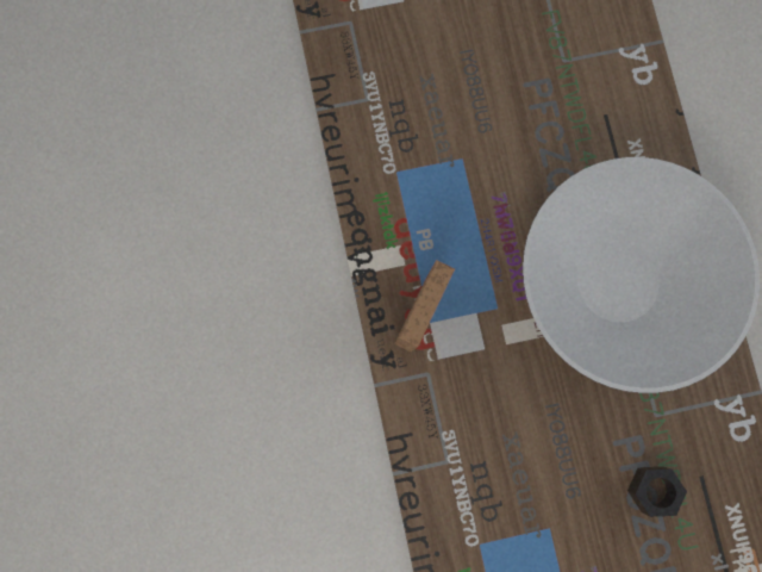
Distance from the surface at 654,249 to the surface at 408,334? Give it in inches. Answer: 7
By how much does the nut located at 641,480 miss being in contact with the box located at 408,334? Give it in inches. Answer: 6
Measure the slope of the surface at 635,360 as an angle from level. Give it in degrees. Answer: 44
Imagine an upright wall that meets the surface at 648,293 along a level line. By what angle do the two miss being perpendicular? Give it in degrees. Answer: 0
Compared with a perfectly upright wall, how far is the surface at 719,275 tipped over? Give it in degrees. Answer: 46
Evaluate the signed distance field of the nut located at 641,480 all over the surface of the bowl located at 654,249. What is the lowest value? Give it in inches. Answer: 2
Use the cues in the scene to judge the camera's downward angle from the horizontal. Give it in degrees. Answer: 82
